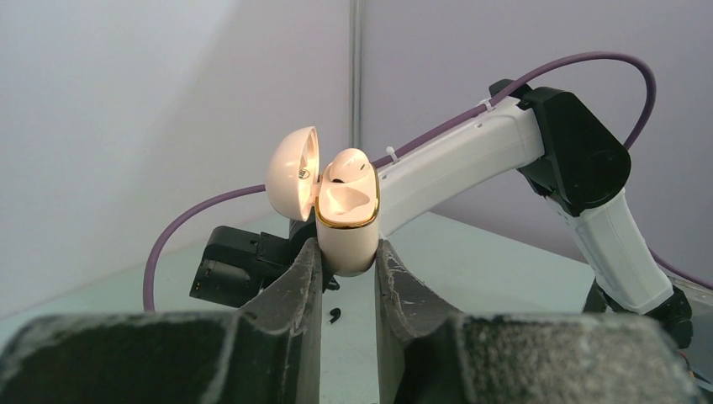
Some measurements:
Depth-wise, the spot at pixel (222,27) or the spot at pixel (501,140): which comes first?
The spot at pixel (501,140).
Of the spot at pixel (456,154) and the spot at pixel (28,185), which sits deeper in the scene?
The spot at pixel (28,185).
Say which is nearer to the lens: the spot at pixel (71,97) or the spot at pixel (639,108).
The spot at pixel (71,97).
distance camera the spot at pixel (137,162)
66.8 cm.
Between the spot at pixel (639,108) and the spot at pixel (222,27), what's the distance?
81.5 cm.
